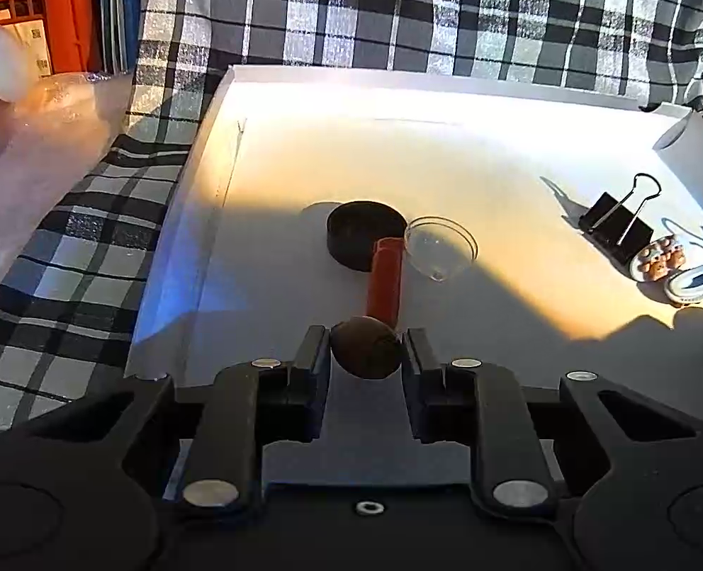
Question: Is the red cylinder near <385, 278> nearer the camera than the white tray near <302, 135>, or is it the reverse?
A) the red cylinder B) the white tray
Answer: A) the red cylinder

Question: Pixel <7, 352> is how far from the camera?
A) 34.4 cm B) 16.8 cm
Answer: B) 16.8 cm

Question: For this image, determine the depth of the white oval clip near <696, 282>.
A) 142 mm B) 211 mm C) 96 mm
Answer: B) 211 mm

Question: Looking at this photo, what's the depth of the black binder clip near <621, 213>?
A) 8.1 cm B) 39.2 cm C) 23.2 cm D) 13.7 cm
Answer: C) 23.2 cm

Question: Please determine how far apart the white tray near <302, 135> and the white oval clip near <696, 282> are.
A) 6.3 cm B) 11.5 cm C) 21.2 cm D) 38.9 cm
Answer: C) 21.2 cm

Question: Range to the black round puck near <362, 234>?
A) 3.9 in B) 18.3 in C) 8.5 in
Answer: C) 8.5 in

